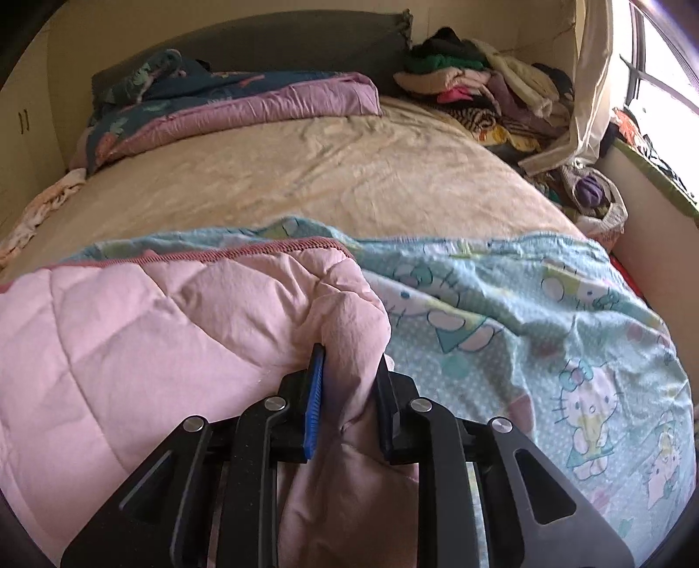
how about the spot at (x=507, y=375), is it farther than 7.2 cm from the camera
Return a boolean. True
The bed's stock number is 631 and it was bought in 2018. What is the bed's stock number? The bed's stock number is 631.
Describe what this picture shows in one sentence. A two-fingered black gripper pinches a fold of pink quilted fabric above a bed, with a pile of clothes in the far corner by a window.
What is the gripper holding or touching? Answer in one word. Fabric
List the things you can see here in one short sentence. I can see a black gripper, a pink quilted cover, a light blue cloth with cartoon cats, a bed with a grey headboard, a folded dark patterned blanket, a pile of clothes, a curtain and a window.
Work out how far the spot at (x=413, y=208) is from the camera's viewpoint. Approximately 33.2 cm.
